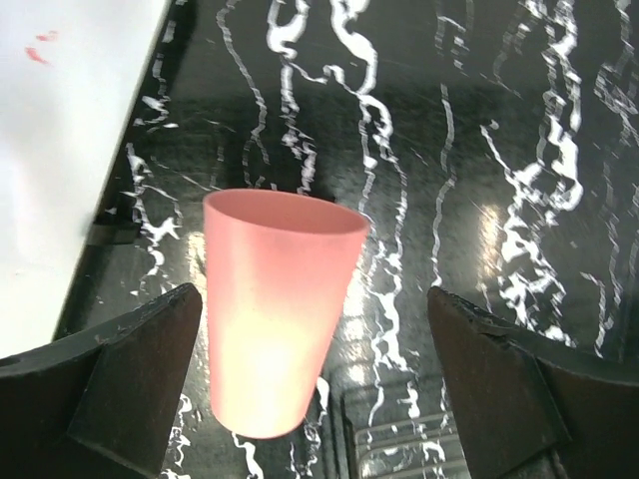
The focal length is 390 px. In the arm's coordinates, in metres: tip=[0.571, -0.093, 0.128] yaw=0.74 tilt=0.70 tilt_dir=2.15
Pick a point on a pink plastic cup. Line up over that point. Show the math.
Pink plastic cup: pixel (283, 249)
Where the gripper would land: (308, 275)
Error right in the image ≈ -0.012 m
Error up in the image ≈ 0.012 m
Image right, in the arm's axes = (cos(yaw), sin(yaw)) = (cos(0.74), sin(0.74)) = (0.738, 0.674)
Image up, in the arm's axes = (-sin(yaw), cos(yaw)) = (-0.674, 0.738)
Move = error right × image right + error up × image up = -0.012 × (0.738, 0.674) + 0.012 × (-0.674, 0.738) = (-0.017, 0.001) m
New position = tip + move = (0.571, -0.093) + (-0.017, 0.001) = (0.554, -0.092) m
Distance to move = √((-0.017)² + 0.001²) = 0.017 m
Lined up to begin with (within 0.02 m)? 0.017 < 0.02, so yes
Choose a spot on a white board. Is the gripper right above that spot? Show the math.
White board: pixel (74, 55)
Where the gripper would land: (308, 275)
Error right in the image ≈ -0.104 m
Error up in the image ≈ 0.096 m
Image right, in the arm's axes = (cos(yaw), sin(yaw)) = (cos(0.74), sin(0.74)) = (0.738, 0.674)
Image up, in the arm's axes = (-sin(yaw), cos(yaw)) = (-0.674, 0.738)
Move = error right × image right + error up × image up = -0.104 × (0.738, 0.674) + 0.096 × (-0.674, 0.738) = (-0.141, 0.001) m
New position = tip + move = (0.571, -0.093) + (-0.141, 0.001) = (0.430, -0.092) m
Distance to move = √((-0.141)² + 0.001²) = 0.141 m
Lined up (within 0.02 m)? 0.141 ≥ 0.02, so no
